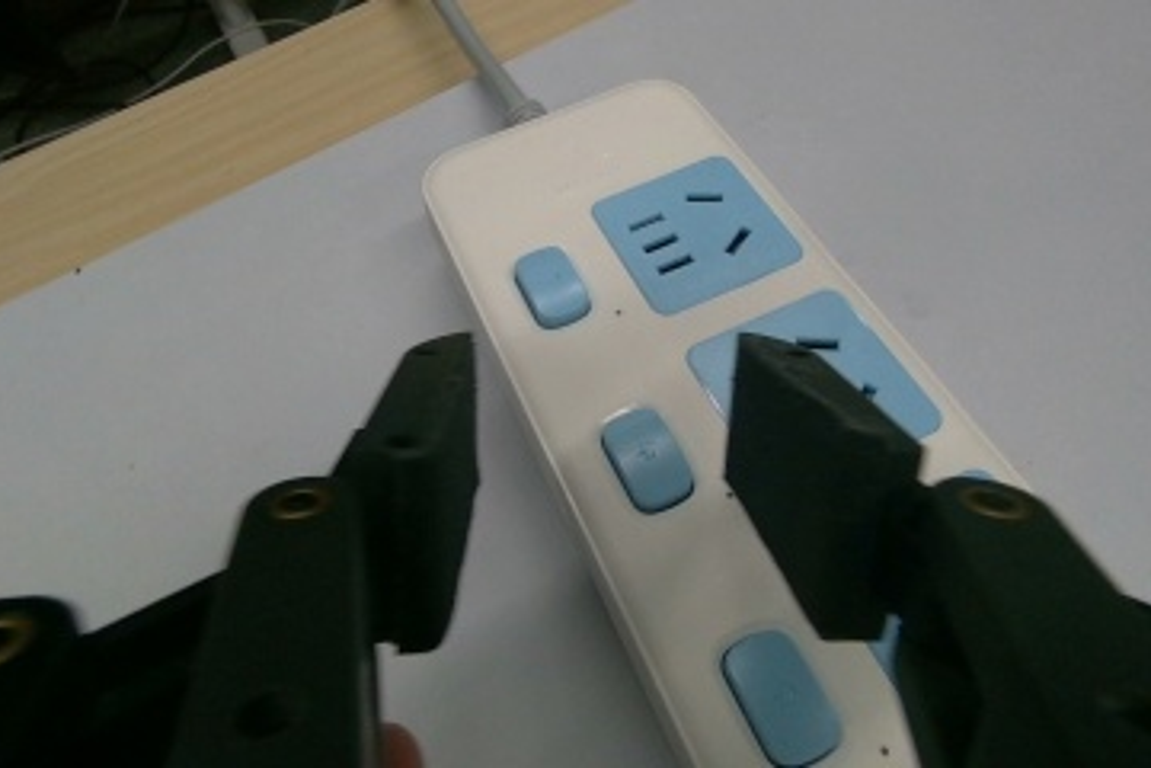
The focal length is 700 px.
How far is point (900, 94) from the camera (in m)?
0.205
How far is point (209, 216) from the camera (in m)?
0.210
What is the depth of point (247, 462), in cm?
16.5
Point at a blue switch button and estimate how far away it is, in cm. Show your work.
Location: (650, 459)
Opposite edges: (624, 413), (670, 504)
Size in the image = sqrt((670 - 624)^2 + (504 - 413)^2) = 102 px
True size: about 1.9 cm
Depth = focal length * true size / size in the image = 700 * 1.9 / 102 = 13.0 cm
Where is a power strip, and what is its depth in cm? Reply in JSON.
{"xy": [679, 321], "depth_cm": 13.7}
